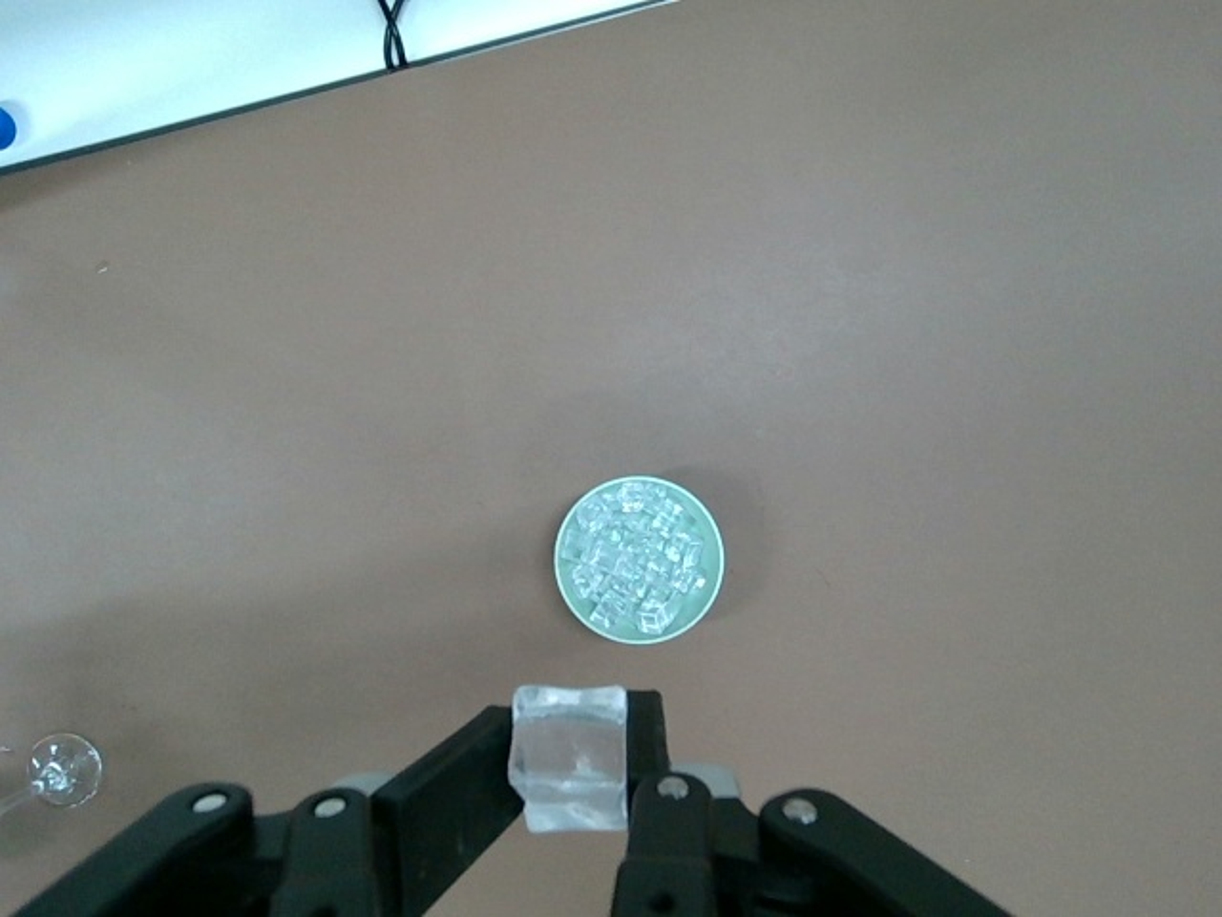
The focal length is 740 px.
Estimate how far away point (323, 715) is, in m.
0.662
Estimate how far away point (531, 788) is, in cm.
13.4
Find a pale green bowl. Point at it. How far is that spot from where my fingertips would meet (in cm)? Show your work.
Where the fingertips would meet: pixel (566, 730), depth ≈ 16.4 cm
Pale green bowl: pixel (568, 543), depth ≈ 59.4 cm
Forward = object depth − fingertip depth = 59.4 − 16.4 = 43.0 cm
Right of the fingertips ≈ -2.7 cm
Down from the fingertips ≈ 0.6 cm
Distance = √(forward² + right² + down²) = √(43.0² + (-2.7)² + 0.6²) = 43.1 cm
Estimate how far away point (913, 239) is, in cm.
61.0
